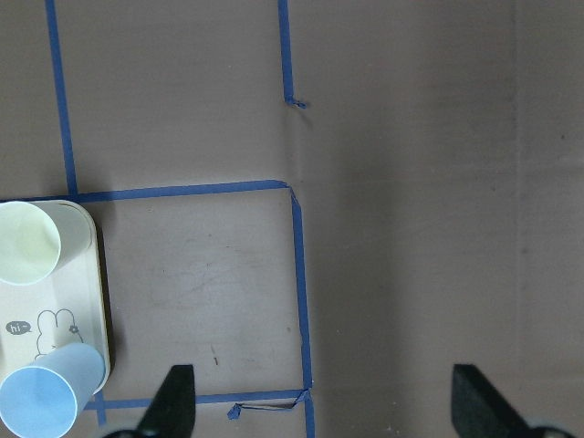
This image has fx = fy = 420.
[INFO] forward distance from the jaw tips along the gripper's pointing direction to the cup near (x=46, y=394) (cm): 27.2
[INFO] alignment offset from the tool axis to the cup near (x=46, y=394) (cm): left 28.0; down 16.1
